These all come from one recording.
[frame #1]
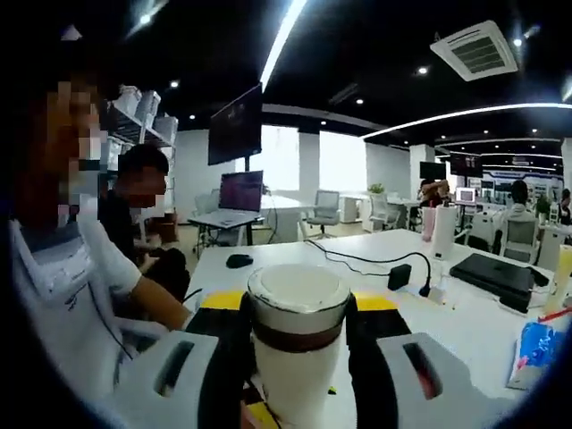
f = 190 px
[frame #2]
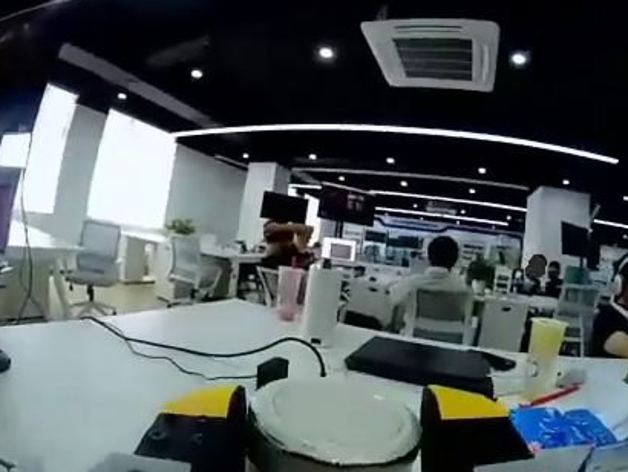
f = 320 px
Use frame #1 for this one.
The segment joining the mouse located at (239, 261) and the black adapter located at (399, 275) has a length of 0.51 m.
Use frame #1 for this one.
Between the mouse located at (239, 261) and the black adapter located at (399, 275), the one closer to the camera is the black adapter.
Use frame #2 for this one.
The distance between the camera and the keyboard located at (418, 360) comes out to 0.69 m.
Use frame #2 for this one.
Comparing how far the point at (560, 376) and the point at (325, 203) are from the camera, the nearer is the point at (560, 376).
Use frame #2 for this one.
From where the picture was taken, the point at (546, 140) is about 3.22 m away.
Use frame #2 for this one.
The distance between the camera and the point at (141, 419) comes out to 0.35 m.
